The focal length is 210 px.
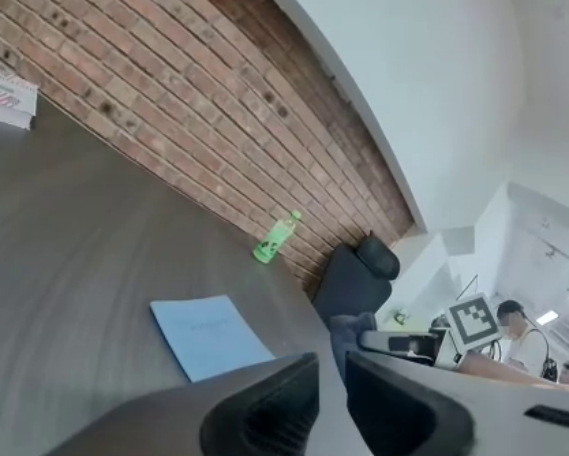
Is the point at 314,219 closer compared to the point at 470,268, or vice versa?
the point at 314,219

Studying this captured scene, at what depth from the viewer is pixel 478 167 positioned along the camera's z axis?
1005 mm

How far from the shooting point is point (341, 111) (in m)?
0.762

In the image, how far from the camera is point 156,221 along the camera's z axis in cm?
45.1

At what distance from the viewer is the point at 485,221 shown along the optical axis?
970 mm

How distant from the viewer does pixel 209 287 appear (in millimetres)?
395

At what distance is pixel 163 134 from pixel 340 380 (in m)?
0.845

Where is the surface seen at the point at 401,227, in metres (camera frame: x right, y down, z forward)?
(0.759, -0.019, 1.208)

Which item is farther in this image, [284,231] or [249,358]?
[284,231]

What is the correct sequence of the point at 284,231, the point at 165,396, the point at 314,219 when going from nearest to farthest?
the point at 165,396
the point at 284,231
the point at 314,219

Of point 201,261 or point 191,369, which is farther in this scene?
point 201,261

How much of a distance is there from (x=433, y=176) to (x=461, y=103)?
44.1 cm

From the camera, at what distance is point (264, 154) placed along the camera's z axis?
751mm

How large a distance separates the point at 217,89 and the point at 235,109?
8.7 cm

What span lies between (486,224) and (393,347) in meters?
1.453

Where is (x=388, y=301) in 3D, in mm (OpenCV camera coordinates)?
(667, 473, 1172)

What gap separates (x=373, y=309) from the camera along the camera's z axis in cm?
107.9

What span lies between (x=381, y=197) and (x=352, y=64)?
67.3 cm

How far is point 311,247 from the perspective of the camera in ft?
3.318

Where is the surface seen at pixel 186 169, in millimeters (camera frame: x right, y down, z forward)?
(-331, -196, 682)

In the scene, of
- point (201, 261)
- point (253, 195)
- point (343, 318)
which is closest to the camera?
point (343, 318)

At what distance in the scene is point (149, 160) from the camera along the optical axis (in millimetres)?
626

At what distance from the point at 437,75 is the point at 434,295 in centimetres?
175.7
